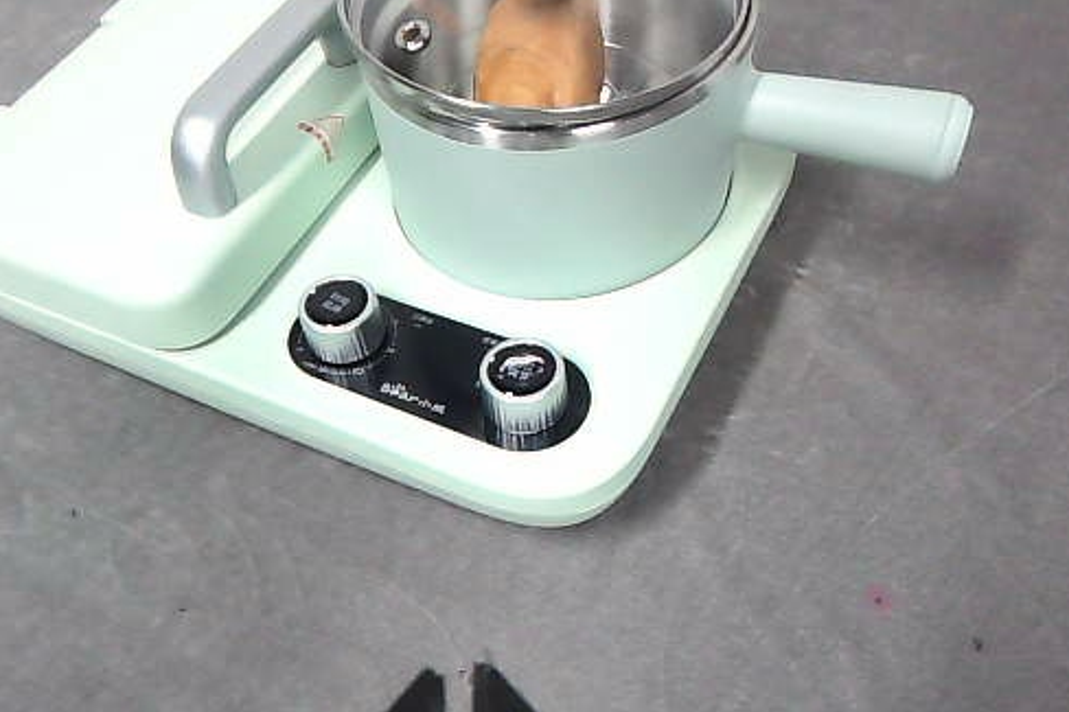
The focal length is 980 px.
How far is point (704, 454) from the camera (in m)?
0.43
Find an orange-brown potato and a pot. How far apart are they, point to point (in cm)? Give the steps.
Orange-brown potato: pixel (539, 47), depth ~ 37.6 cm
Pot: pixel (526, 200), depth ~ 37.5 cm
Gap across the image ~ 5.8 cm
Depth gap = 37.6 - 37.5 = 0.1 cm
Total distance = sqrt(gap across the image**2 + depth gap**2) = sqrt(5.8**2 + 0.1**2) = 5.8 cm
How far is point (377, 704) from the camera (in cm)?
38.6
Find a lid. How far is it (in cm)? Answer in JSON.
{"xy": [53, 211], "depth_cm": 43.8}
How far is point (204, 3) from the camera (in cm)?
51.7
